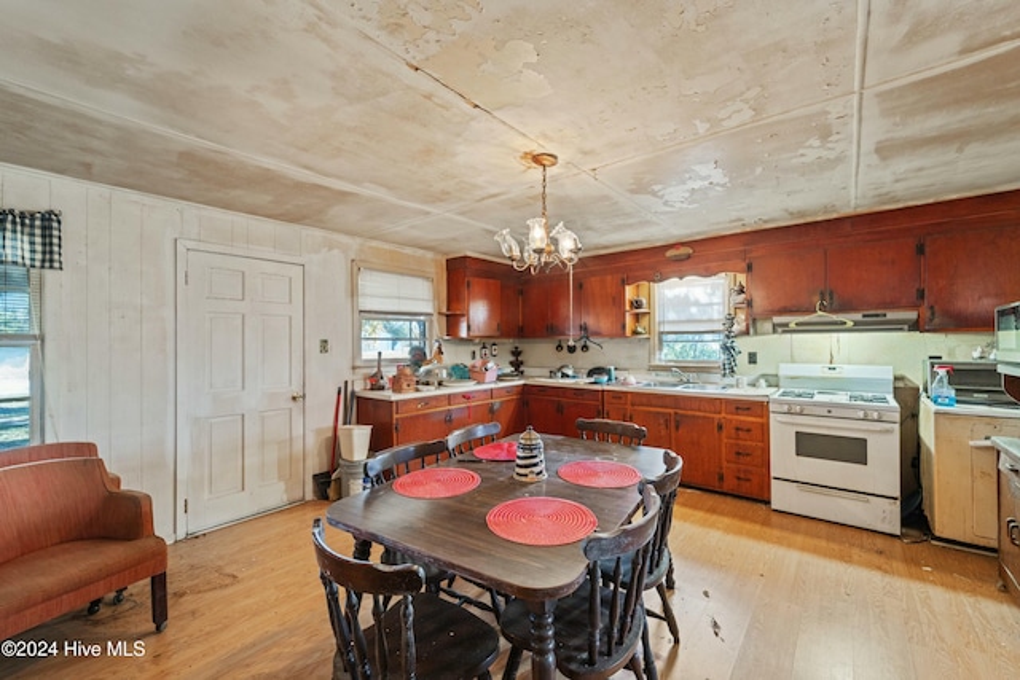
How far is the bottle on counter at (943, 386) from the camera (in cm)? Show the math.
Opposite edges: (943, 365), (943, 406)
Real size: about 28.4 cm
Apparent size = 406 - 365 = 41 px
Focal length: about 430 px
Depth = focal length * real size / apparent size = 430 * 28.4 / 41 = 297.9 cm
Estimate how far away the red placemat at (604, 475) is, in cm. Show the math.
Opposite edges: (557, 471), (641, 476)
Real size: about 39.8 cm
Apparent size = sqrt((641 - 557)^2 + (476 - 471)^2) = 84 px
Depth = focal length * real size / apparent size = 430 * 39.8 / 84 = 203.7 cm
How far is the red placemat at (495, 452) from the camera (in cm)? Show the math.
Opposite edges: (473, 451), (516, 451)
Real size: about 24.5 cm
Apparent size = 516 - 473 = 43 px
Depth = focal length * real size / apparent size = 430 * 24.5 / 43 = 245.0 cm
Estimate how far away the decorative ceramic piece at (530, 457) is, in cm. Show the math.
Opposite edges: (530, 425), (530, 482)
Real size: about 25.8 cm
Apparent size = 482 - 425 = 57 px
Depth = focal length * real size / apparent size = 430 * 25.8 / 57 = 194.6 cm
